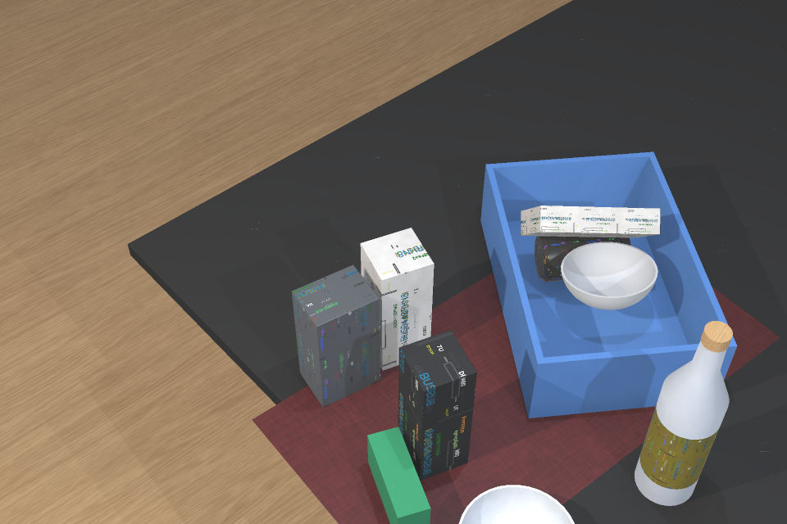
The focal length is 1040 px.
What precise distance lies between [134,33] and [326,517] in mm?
1753

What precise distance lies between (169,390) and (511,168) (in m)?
1.031

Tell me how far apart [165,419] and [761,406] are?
125.7 centimetres

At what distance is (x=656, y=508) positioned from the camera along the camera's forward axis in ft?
4.294

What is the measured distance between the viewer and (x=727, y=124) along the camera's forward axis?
1.824m

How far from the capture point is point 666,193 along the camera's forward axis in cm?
152.7

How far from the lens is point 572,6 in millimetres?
2070

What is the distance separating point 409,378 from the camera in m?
1.231

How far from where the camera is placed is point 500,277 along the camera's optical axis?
152.4cm

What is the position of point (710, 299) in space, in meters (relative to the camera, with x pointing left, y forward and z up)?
(-0.422, 1.387, -0.050)

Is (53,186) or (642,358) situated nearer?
(642,358)

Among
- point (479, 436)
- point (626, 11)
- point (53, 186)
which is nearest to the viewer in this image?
point (479, 436)

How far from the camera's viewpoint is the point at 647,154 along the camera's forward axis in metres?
1.586

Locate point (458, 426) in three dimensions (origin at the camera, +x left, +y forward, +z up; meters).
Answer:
(-0.080, 1.278, -0.203)

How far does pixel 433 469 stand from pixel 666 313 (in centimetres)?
44.3

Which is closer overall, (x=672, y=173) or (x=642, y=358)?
(x=642, y=358)

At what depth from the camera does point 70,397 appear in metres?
2.227

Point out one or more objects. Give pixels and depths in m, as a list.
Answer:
- bowl (608,274): 1.510 m
